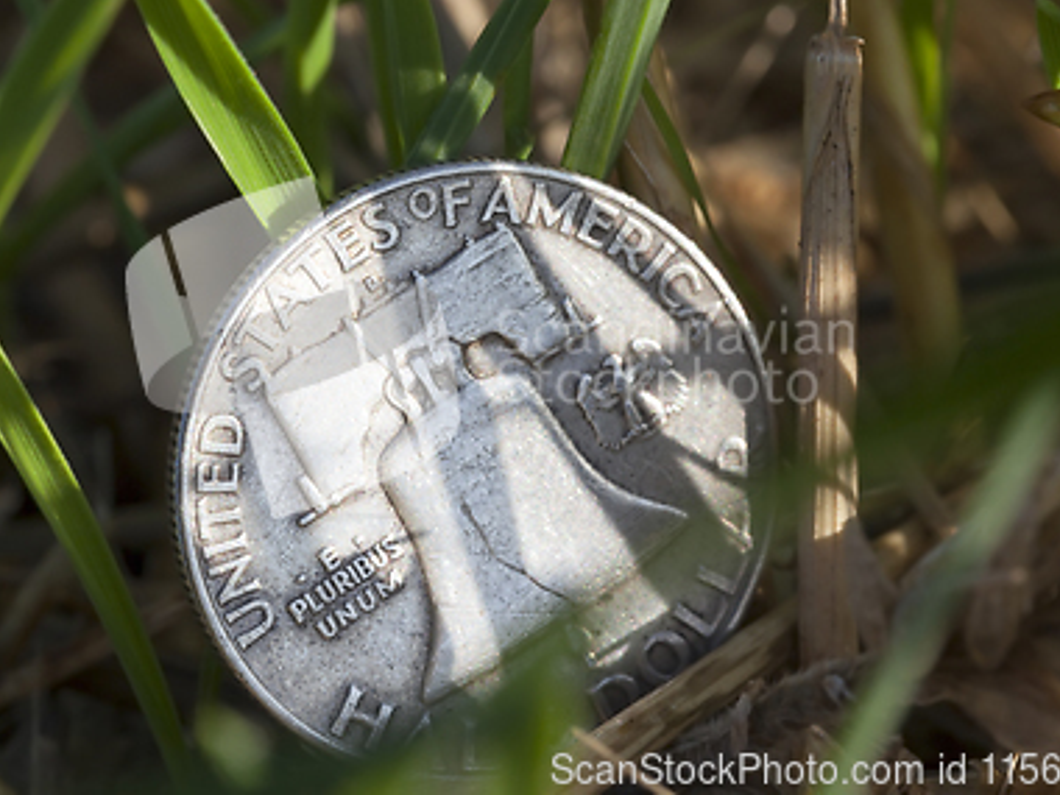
The estimated width of the us half dollar coin at pixel (470,453) is 30 mm.
In camera coordinates, the us half dollar coin at pixel (470,453) has a depth of 86 mm.
